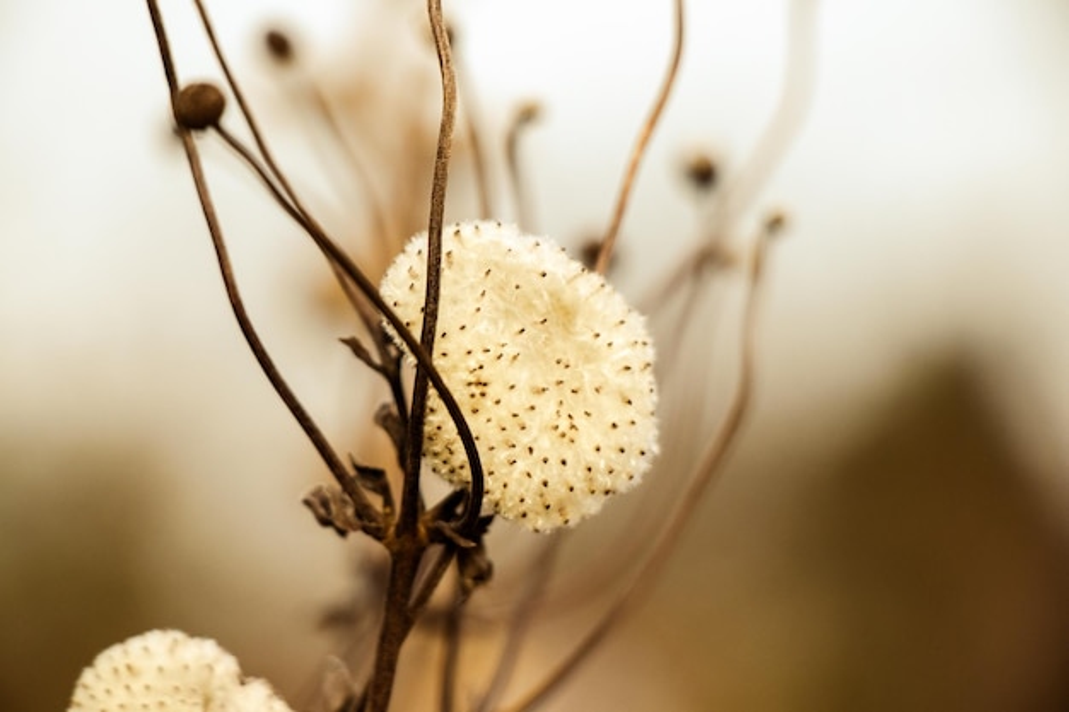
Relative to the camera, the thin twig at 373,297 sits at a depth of 13.1 cm.
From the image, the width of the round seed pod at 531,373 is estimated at 2.4 cm.
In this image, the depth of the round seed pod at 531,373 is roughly 14.2 cm.
